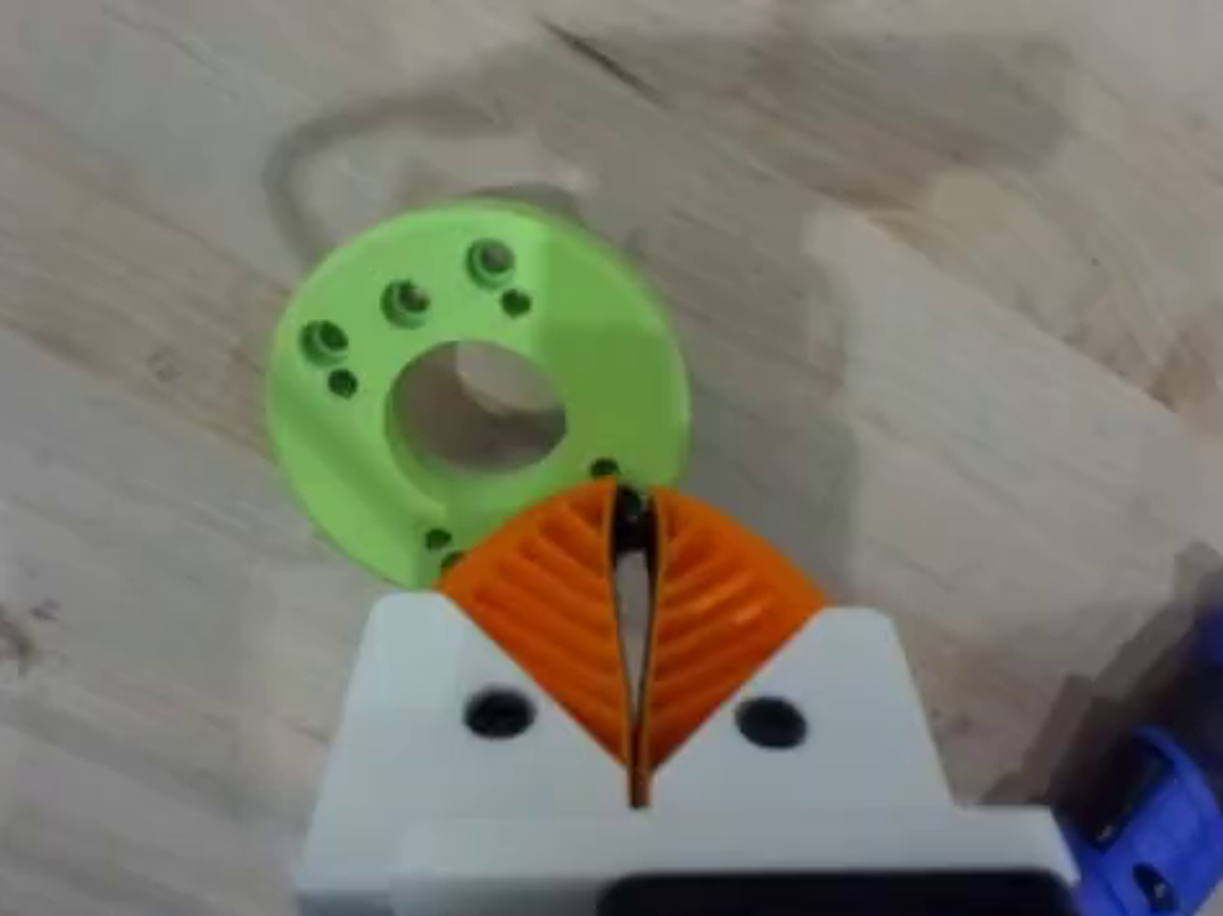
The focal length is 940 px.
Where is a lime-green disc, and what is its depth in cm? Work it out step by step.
Pixel: (478, 269)
Edges: (276, 456), (657, 298)
Apparent size = sqrt((657 - 276)**2 + (456 - 298)**2) = 412 px
Physical size ~ 9.4 cm
Depth = focal length * physical size / apparent size = 940 * 9.4 / 412 = 21.4 cm
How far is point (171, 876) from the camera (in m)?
0.307
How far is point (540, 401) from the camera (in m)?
0.266
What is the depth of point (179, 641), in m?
0.282
